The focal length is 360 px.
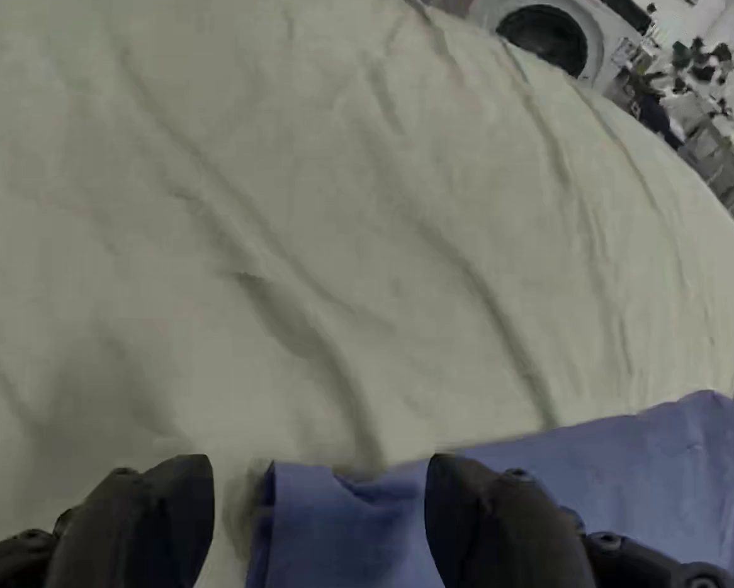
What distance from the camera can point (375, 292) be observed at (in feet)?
0.566

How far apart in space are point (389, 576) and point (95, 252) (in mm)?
179

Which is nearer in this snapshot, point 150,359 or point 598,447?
point 150,359

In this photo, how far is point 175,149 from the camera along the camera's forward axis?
169 millimetres

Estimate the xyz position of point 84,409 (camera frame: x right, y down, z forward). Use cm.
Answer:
(-10.7, 4.5, 10.4)

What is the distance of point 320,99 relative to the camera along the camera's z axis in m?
0.232

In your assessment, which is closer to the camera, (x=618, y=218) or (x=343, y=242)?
(x=343, y=242)

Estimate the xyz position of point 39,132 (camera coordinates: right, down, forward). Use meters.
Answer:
(-0.197, -0.104, 0.142)

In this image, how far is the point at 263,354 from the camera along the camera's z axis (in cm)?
14.0

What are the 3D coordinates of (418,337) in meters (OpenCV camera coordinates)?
(0.025, 0.021, 0.170)

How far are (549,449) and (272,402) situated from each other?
0.135 meters

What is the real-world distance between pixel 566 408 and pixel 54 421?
0.254 metres

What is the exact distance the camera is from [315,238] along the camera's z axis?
0.174 meters

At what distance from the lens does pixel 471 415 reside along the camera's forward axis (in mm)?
162

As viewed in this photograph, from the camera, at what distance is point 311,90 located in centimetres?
23.3

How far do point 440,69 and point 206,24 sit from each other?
0.237 meters

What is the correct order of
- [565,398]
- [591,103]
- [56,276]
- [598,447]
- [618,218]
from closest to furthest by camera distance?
[56,276], [598,447], [565,398], [618,218], [591,103]

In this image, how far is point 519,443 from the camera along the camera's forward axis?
162 millimetres

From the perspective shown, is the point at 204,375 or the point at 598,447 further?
the point at 598,447

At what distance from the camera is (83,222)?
13.3 centimetres

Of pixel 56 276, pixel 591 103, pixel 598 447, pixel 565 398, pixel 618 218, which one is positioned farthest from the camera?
pixel 591 103

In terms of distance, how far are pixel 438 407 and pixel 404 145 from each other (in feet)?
0.563

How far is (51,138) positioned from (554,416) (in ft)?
1.106
